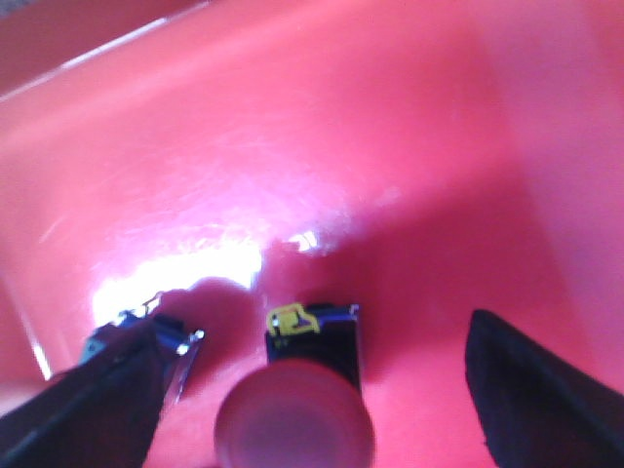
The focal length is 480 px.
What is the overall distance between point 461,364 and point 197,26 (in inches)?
6.35

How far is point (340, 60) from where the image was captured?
17.9 cm

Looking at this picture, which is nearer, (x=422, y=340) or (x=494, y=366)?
(x=494, y=366)

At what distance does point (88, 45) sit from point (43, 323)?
0.114m

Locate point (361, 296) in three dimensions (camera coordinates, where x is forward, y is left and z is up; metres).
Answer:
(0.183, -0.018, -0.028)

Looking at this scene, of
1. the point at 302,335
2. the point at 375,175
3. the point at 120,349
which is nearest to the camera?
the point at 120,349

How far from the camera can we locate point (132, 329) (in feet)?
0.354

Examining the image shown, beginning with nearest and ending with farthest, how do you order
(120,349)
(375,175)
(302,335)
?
(120,349) → (302,335) → (375,175)

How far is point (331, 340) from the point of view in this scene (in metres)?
0.156

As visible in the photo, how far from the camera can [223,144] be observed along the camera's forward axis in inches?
7.34

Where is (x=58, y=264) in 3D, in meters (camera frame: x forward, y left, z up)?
(0.198, 0.106, -0.017)

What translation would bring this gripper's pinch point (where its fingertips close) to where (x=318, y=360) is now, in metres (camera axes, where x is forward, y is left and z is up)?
(0.032, 0.000, -0.011)

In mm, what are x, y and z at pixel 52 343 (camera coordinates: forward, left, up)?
(201, 110, -50)

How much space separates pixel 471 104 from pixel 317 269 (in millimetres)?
83

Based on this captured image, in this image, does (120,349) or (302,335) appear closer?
(120,349)

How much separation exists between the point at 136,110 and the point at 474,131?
130 mm

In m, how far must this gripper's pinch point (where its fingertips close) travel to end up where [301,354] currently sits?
0.039

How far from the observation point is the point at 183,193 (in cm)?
18.9

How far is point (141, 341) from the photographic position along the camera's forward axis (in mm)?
102

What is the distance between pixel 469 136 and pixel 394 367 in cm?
9.1

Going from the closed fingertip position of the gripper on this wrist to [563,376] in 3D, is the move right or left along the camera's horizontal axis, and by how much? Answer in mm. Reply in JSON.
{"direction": "right", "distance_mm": 42}

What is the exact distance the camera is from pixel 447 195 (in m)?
0.177

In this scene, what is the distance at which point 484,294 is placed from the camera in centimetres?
17.8

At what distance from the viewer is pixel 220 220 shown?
0.615 ft

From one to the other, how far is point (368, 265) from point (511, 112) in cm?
7.6

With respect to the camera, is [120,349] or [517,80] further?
[517,80]

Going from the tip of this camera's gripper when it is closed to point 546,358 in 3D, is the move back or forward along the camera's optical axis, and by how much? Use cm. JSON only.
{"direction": "back", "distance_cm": 2.7}
